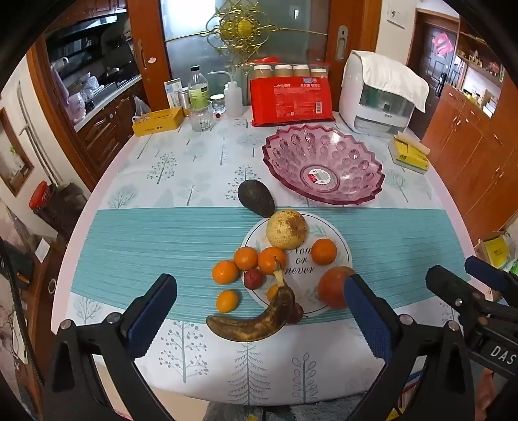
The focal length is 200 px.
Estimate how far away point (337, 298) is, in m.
0.260
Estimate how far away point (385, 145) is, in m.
0.563
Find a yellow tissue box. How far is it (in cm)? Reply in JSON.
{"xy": [168, 119], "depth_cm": 57.5}
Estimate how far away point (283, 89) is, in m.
0.511
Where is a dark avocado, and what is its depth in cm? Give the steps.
Location: (254, 195)
Opposite edges: (239, 186), (274, 207)
Apparent size = √((274 - 239)² + (207 - 186)²) = 41 px
Real size ≈ 7.9 cm
Depth = focal length × real size / apparent size = 200 × 7.9 / 41 = 38.5 cm
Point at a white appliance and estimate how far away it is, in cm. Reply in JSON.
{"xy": [373, 106], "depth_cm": 49.0}
